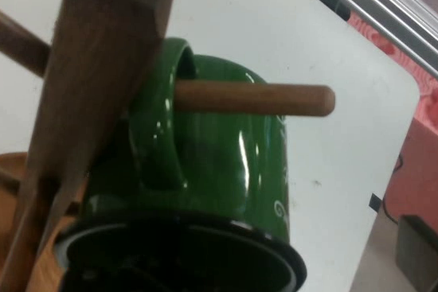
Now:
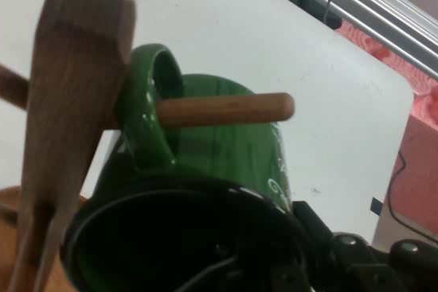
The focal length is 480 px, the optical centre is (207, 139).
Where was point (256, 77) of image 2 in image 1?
[265, 63]
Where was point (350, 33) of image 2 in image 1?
[358, 26]
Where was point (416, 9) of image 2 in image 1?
[427, 9]
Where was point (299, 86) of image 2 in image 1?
[308, 76]
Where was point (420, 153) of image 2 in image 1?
[415, 153]
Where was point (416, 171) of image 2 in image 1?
[408, 171]
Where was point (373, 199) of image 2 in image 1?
[373, 195]
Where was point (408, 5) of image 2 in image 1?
[421, 4]
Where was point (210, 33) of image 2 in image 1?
[222, 14]
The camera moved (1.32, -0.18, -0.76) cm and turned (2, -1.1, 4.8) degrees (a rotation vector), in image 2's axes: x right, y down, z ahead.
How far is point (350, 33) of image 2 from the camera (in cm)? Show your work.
In image 1: (358, 26)
Lens distortion: small
Without the rotation = (358, 26) rotated by (-2, 1.1, -4.8) degrees = (358, 30)
Disparity in x = 358 - 350 = 8 px, too small to triangulate
Depth by eye ≈ 97.6 cm
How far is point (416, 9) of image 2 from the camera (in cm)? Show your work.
In image 1: (427, 9)
Lens distortion: small
Without the rotation = (427, 9) rotated by (-2, 1.1, -4.8) degrees = (425, 8)
Disparity in x = 425 - 416 = 9 px, too small to triangulate
Depth by eye ≈ 83.1 cm
